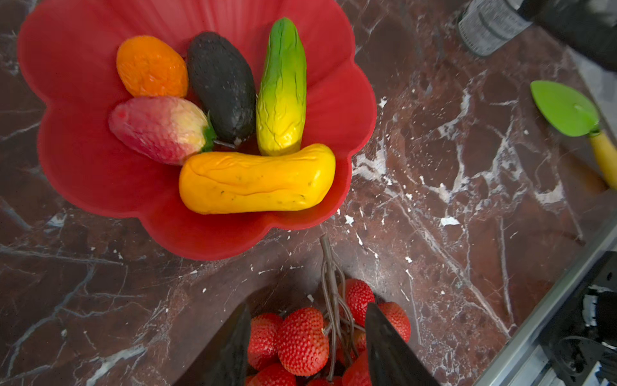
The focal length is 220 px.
Question: Looking at the dark bumpy avocado, how wide is it?
Answer: 4.7 centimetres

Question: The strawberry located at (303, 346) and the green-and-yellow fruit located at (281, 99): distance?
Answer: 17.2 centimetres

Question: Tell me how far it is between the dark bumpy avocado located at (219, 70) and the red bowl located at (112, 181).
Answer: 11.0 centimetres

Question: The dark bumpy avocado or the strawberry located at (303, 346), which one's closer?
Answer: the strawberry

